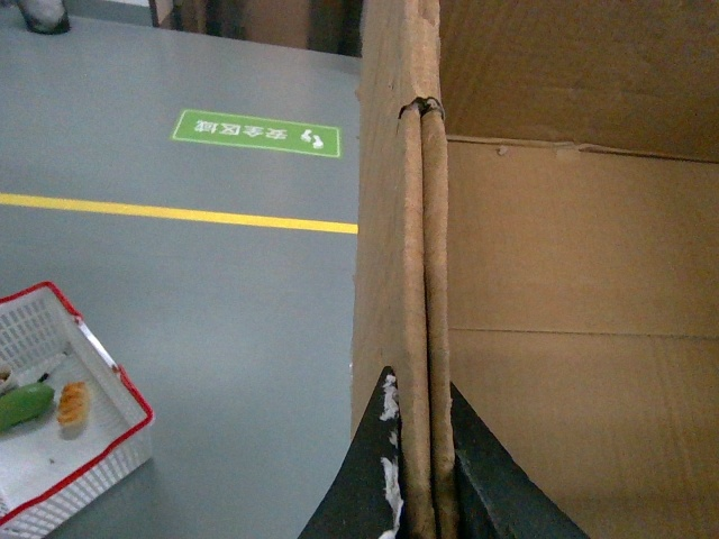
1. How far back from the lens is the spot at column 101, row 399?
100.5 centimetres
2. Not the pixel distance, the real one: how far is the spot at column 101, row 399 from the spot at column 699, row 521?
109.2 centimetres
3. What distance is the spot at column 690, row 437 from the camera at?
26.9 centimetres
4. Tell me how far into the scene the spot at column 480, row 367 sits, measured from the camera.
27.1 centimetres
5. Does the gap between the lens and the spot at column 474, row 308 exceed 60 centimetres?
no
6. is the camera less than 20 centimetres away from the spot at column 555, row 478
no
